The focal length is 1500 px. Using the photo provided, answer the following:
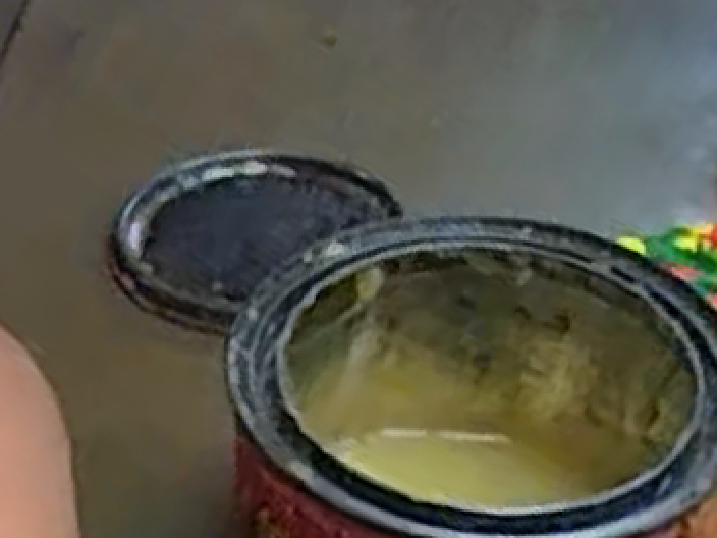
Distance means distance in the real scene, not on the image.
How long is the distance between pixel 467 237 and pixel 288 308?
51 mm

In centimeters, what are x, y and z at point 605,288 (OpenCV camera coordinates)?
(5.5, 0.4, 33.7)

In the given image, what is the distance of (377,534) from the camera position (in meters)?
0.271

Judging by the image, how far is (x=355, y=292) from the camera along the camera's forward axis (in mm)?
342

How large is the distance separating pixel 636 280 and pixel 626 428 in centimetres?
4.4

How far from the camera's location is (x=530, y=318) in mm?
367

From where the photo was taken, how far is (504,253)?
13.66 inches

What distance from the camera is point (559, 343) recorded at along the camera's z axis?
1.199ft

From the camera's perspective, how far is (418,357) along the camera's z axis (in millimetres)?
384

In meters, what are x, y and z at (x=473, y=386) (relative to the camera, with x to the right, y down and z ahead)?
(0.029, 0.030, 0.383)

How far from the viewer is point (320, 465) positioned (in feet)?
0.921

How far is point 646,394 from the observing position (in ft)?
1.164

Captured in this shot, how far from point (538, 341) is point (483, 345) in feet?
0.049

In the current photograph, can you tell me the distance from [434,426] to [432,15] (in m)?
0.277

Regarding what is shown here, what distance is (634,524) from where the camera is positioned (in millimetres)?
269

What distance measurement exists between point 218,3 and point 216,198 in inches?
5.53

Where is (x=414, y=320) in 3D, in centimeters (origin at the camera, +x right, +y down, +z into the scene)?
(1.4, 1.3, 38.1)

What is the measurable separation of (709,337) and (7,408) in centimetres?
14.9
